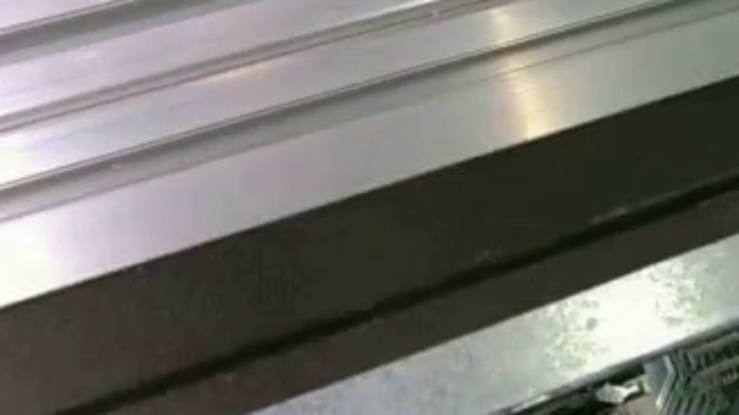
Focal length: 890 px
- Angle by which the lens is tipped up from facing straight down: 13 deg
